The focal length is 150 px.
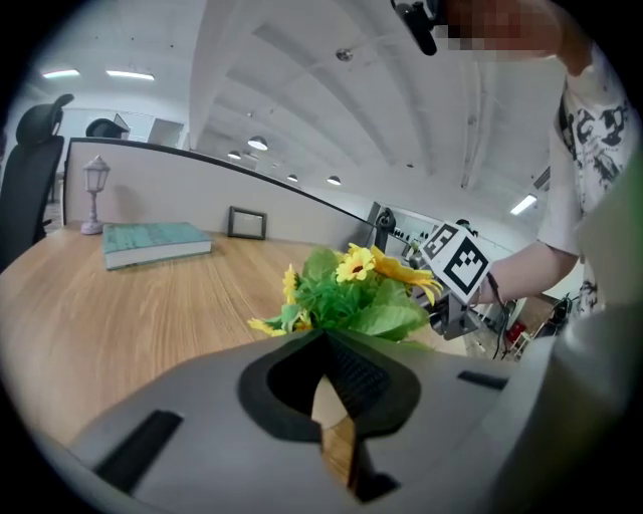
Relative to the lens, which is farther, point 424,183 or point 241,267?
point 424,183

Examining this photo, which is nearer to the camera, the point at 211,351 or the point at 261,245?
the point at 211,351

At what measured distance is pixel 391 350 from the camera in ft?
0.235

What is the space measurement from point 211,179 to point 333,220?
0.695m

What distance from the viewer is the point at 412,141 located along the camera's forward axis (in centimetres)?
299.6

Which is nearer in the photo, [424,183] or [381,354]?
[381,354]

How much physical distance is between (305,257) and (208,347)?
460mm

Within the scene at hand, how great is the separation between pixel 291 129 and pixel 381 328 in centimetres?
566.6

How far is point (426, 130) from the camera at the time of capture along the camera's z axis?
2381 mm

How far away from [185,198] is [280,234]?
42.2cm

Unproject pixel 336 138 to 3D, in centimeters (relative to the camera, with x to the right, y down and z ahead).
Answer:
(44.0, -370.7, 410.0)

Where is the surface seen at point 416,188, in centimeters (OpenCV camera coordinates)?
(325.7, -229.1, 449.1)

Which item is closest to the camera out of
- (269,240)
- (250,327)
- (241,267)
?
(250,327)

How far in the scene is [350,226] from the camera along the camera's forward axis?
111.1 centimetres

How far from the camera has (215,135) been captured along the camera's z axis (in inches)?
152.26

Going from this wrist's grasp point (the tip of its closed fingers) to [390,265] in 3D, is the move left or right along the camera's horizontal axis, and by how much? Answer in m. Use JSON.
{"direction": "right", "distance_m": 0.052}

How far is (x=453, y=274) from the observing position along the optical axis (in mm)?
136

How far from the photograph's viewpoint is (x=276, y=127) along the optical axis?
3936 mm

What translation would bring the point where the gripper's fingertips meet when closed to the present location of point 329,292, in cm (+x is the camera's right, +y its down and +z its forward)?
(-0.2, -2.1, 1.4)

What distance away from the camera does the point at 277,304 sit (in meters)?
0.257

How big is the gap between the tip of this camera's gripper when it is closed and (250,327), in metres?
0.139

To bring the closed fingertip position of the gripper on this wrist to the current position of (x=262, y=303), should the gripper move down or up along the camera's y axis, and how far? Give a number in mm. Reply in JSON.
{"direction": "down", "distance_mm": 32}

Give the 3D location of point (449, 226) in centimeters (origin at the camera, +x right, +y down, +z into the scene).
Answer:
(17.2, -3.8, 16.7)

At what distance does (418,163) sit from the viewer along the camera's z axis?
3764 mm

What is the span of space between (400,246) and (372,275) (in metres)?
2.643

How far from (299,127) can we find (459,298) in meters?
5.475

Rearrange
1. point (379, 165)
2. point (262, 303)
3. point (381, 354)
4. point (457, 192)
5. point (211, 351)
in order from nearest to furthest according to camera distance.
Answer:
point (381, 354) → point (211, 351) → point (262, 303) → point (457, 192) → point (379, 165)
